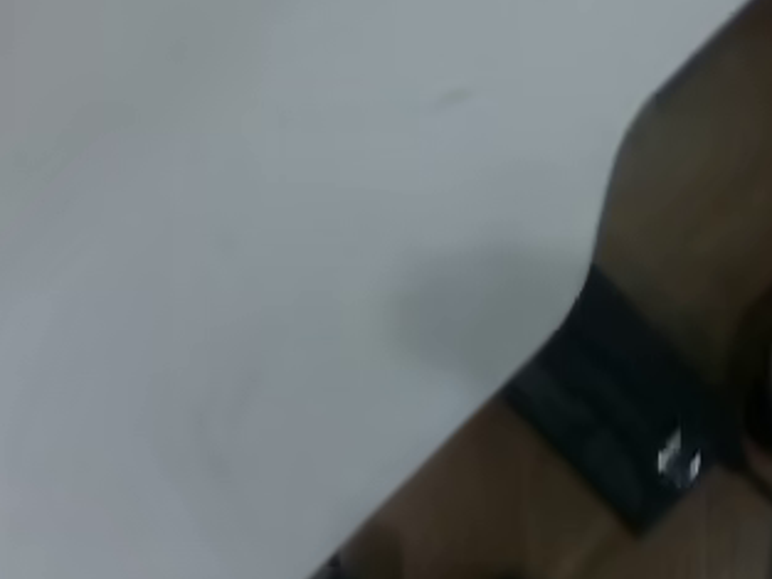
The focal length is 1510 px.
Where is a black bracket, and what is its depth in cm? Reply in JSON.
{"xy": [612, 400], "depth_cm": 113.8}
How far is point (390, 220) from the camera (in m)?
0.381
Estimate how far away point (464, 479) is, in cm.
119.4
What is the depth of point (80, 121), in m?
0.377
